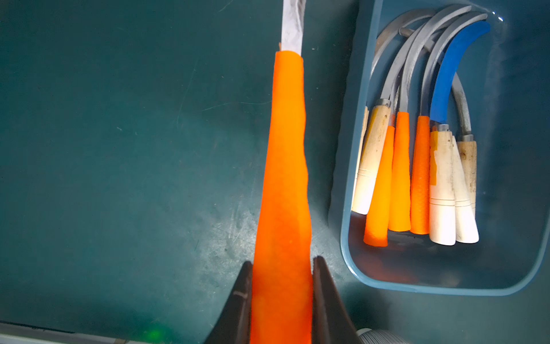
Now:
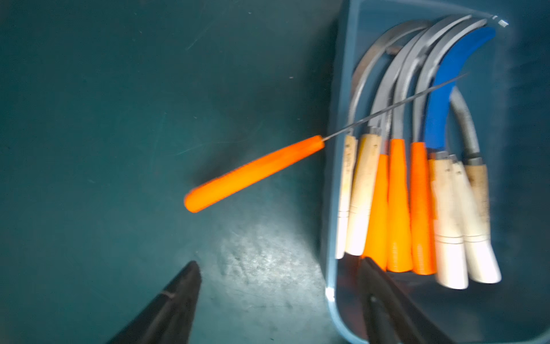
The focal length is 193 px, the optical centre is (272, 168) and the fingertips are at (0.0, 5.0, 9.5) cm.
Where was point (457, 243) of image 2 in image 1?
[452, 205]
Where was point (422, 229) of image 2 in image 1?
[421, 194]
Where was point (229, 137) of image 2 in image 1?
[253, 99]
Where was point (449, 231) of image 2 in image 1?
[445, 194]
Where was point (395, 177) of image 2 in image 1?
[400, 147]
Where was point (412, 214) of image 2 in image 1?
[412, 180]
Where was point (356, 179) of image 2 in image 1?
[366, 145]
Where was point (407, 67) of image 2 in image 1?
[415, 49]
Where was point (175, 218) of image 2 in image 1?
[196, 172]
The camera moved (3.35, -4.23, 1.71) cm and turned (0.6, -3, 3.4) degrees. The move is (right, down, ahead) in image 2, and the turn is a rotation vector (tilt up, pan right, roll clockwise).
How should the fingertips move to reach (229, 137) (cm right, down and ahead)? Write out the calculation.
Same point in image 1: (253, 99)
Lens distortion: small, but non-square pixels can throw off triangulation
Estimated depth ≈ 22.0 cm
Right of the camera ≈ -4.9 cm
Down from the camera ≈ -3.3 cm
Offset = (right, down, depth) - fingertips = (-4.9, -3.3, 22.0) - (0.0, 5.0, 9.5) = (-4.9, -8.3, 12.5) cm
Would the fingertips close on that exact spot? no
